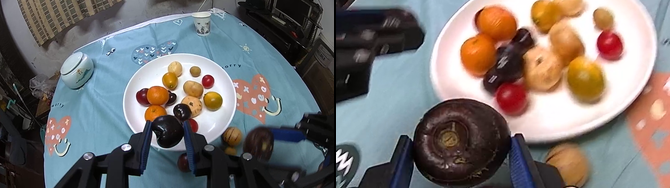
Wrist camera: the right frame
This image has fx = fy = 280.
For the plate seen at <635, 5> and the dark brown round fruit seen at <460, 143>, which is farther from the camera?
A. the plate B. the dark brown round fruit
A
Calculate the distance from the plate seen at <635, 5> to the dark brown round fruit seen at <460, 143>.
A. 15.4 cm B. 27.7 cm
B
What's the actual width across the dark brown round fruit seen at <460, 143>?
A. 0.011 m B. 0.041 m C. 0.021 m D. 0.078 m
B
